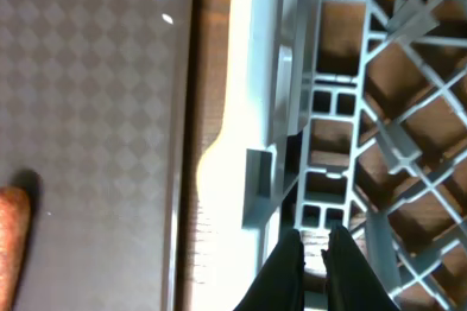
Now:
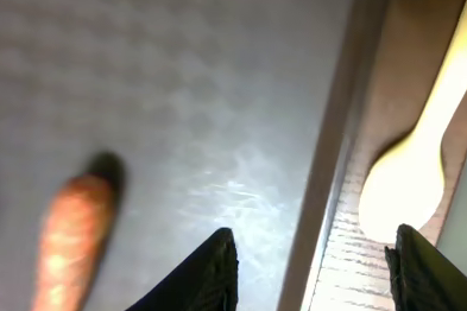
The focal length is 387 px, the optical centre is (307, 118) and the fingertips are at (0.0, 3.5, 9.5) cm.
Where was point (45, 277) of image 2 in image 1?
out of view
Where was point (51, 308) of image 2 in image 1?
out of view
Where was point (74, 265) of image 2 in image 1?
out of view
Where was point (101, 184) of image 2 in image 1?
[19, 192]
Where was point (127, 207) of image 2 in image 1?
[42, 208]
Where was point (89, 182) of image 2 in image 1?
[9, 190]
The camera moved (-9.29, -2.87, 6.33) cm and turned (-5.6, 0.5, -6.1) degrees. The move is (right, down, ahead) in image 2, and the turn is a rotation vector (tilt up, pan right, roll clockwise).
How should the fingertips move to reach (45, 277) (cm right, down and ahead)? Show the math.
In image 1: out of view, so can't triangulate
Estimated depth: about 18.5 cm
Right of the camera: about -12.7 cm
Down from the camera: about 7.7 cm
From the fingertips = (right, down, depth) - fingertips = (-12.7, 7.7, 18.5) - (0.0, 3.5, 9.5) = (-12.7, 4.2, 9.0) cm
Would the fingertips close on that exact spot? no
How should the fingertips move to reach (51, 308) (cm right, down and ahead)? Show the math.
In image 1: out of view, so can't triangulate
Estimated depth: about 19.3 cm
Right of the camera: about -12.9 cm
Down from the camera: about 9.6 cm
From the fingertips = (right, down, depth) - fingertips = (-12.9, 9.6, 19.3) - (0.0, 3.5, 9.5) = (-12.9, 6.1, 9.8) cm
Would the fingertips close on that exact spot? no
